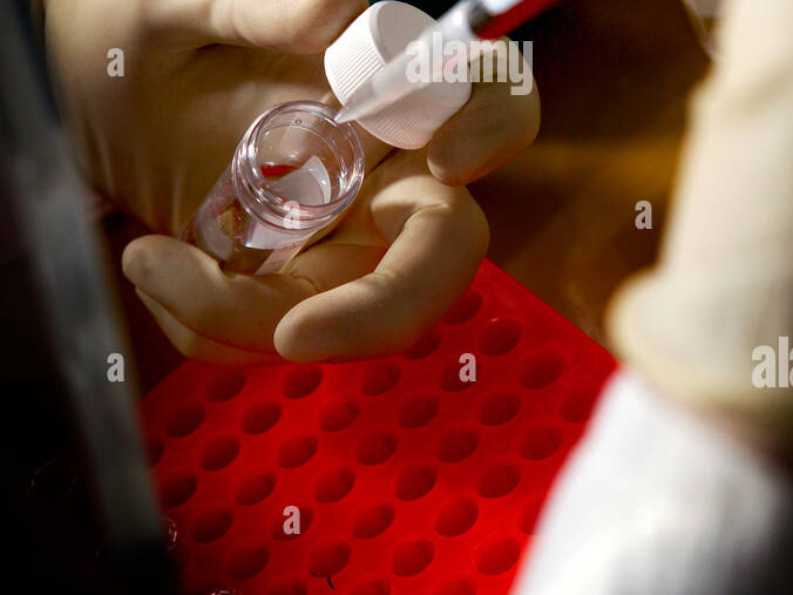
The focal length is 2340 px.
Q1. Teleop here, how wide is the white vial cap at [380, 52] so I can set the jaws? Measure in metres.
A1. Roughly 0.027 m.

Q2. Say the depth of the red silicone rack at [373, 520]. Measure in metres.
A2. Roughly 0.475 m.

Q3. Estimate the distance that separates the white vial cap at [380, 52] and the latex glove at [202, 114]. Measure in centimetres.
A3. Roughly 8.0 cm.

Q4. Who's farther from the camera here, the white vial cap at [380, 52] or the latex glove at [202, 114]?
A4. The latex glove.

